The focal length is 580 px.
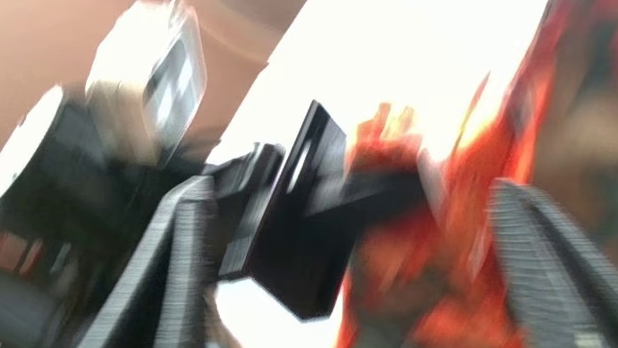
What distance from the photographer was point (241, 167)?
10.07 inches

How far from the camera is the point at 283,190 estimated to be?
24.1cm

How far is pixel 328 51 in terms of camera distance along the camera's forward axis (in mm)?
817

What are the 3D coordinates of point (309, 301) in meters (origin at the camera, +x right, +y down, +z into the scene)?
(0.000, 0.054, 0.240)

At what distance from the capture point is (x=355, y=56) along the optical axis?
0.779 metres

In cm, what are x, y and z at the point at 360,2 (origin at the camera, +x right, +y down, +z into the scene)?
(7.2, -24.0, 82.6)

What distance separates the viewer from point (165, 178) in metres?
0.274

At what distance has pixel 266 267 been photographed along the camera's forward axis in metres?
0.231

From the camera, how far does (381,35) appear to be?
30.29 inches

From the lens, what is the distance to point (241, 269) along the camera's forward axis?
22.1 centimetres

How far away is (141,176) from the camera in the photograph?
0.274 meters
